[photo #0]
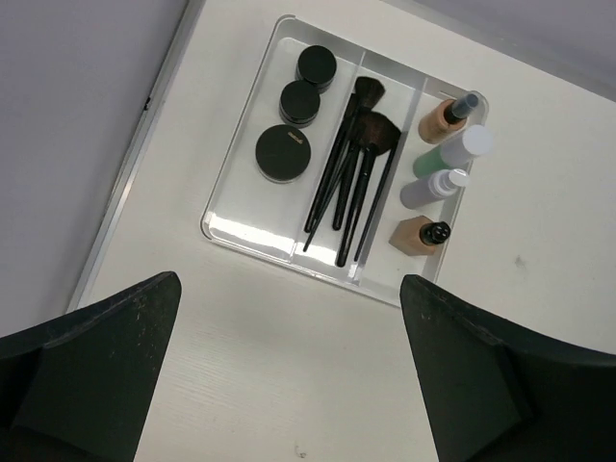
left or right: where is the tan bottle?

Right

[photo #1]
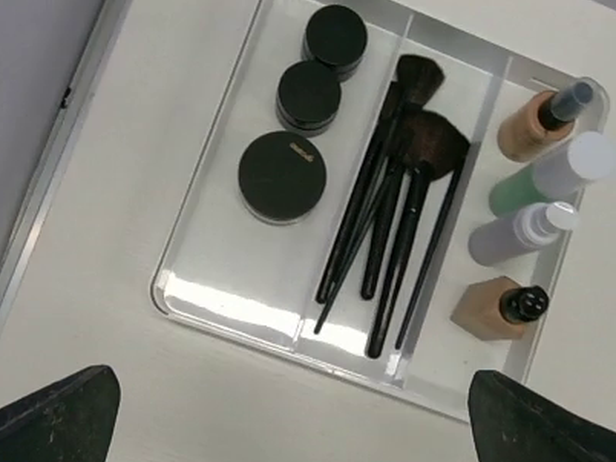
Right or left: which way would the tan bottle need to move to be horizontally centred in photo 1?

Left

